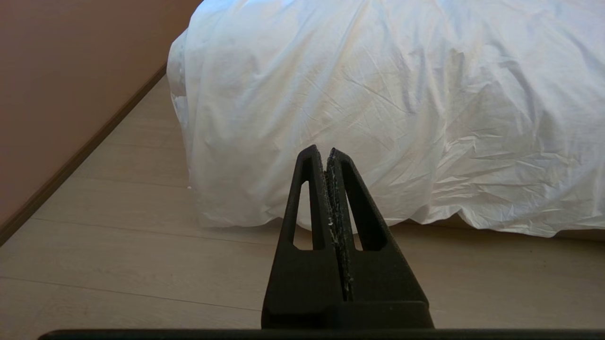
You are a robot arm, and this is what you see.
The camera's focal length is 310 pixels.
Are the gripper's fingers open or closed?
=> Closed, or nearly so
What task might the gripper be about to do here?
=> Possibly handling or straightening the bedding
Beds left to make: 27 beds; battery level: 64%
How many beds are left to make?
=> There are 27 beds left to make.
In terms of distance from the camera, does the wrinkled white duvet at [378, 94] exceed point [182, 187]?
=> No.
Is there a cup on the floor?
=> No, there isn't
